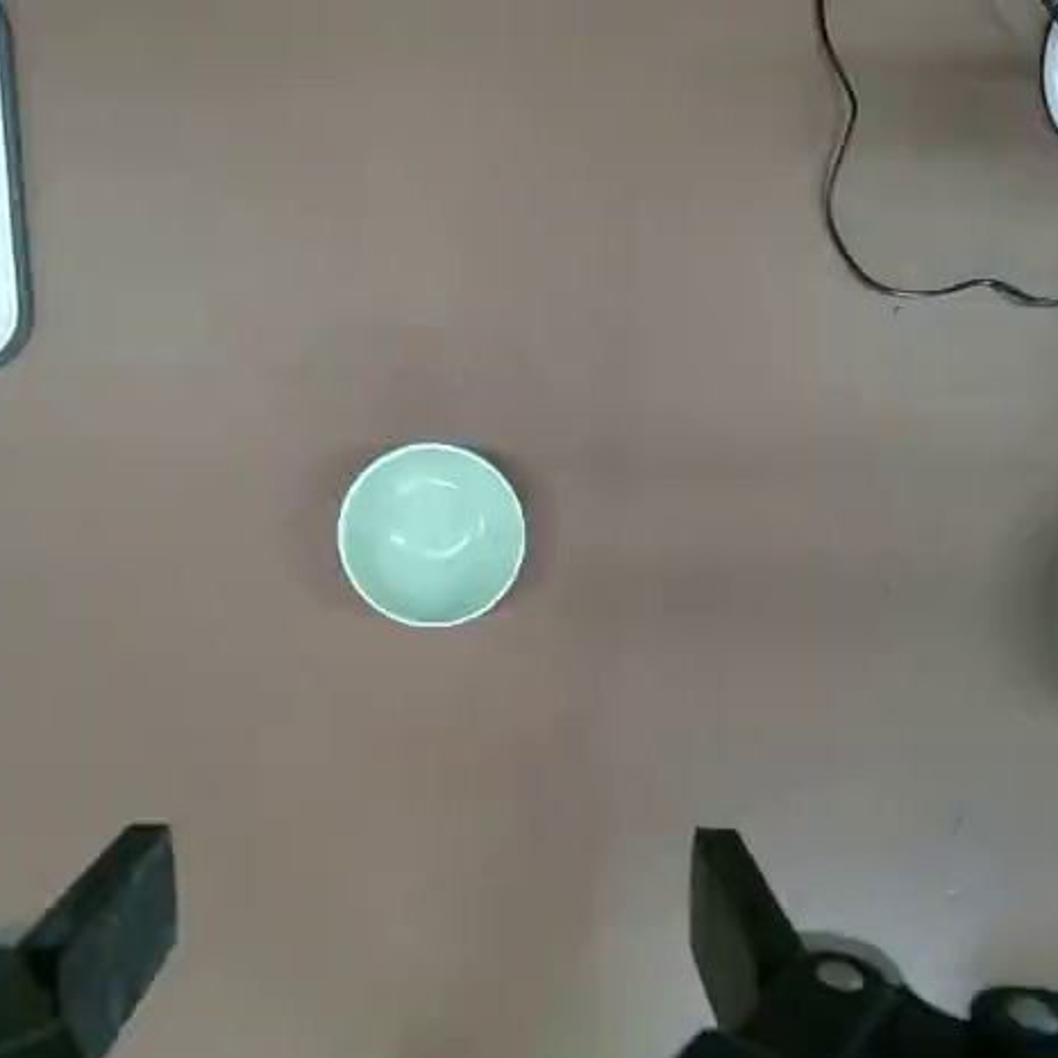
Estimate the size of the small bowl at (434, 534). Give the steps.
Actual span ≈ 12.3 cm
Edge pixels: (337, 535), (525, 535)
Span in pixels = 525 - 337 = 188 px
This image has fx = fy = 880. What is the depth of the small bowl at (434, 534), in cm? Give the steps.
Distance = focal length · actual span / span in pixels = 880 · 12.3 / 188 = 57.6 cm
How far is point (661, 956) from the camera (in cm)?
69.2
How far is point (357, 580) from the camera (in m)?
0.581
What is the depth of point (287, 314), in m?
0.589
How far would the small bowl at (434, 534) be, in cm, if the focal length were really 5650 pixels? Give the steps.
Distance = focal length · actual span / span in pixels = 5650 · 12.3 / 188 = 369.7 cm
